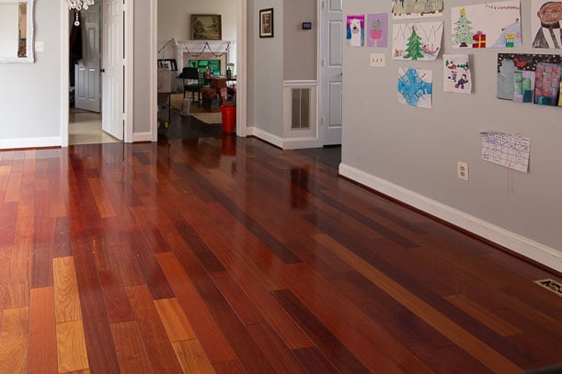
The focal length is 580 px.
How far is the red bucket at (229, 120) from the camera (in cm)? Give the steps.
Opposite edges: (228, 103), (228, 134)
Actual size ≈ 44.5 cm
Apparent size = 134 − 103 = 31 px
Depth = focal length × actual size ÷ apparent size = 580 × 44.5 ÷ 31 = 832.6 cm
